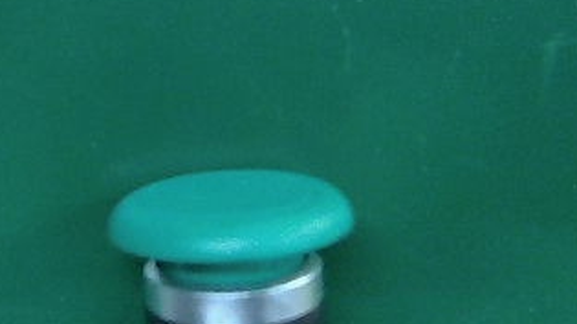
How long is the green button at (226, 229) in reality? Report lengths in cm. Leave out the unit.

3.9

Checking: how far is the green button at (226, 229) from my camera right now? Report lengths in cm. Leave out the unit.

13.0

